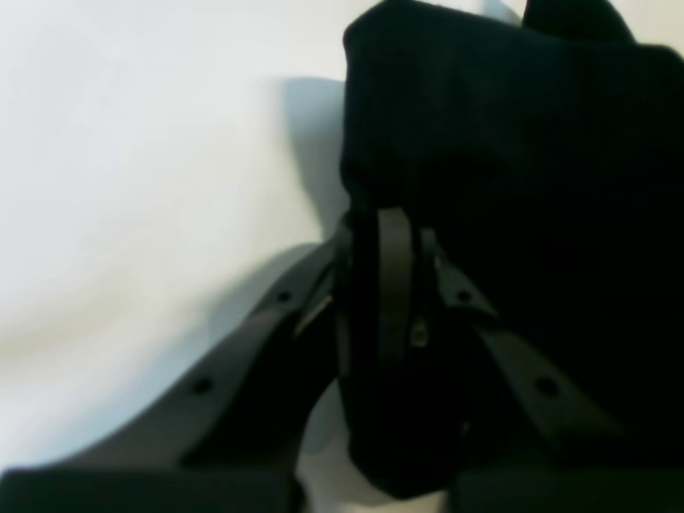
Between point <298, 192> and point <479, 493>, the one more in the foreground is point <479, 493>.
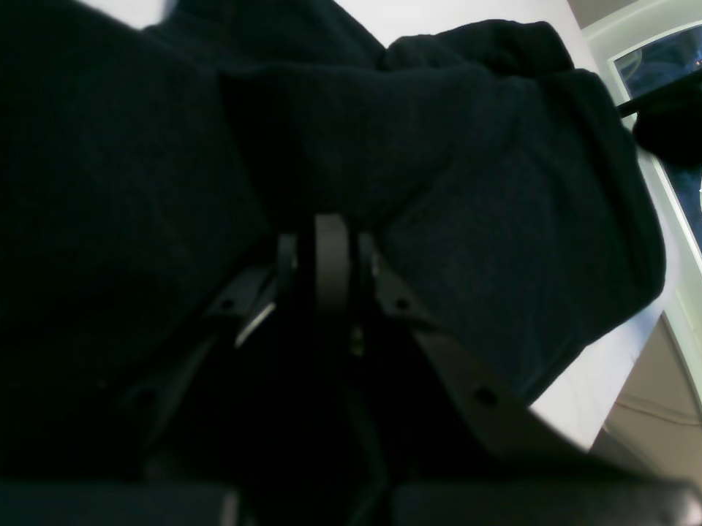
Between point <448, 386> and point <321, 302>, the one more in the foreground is point <448, 386>.
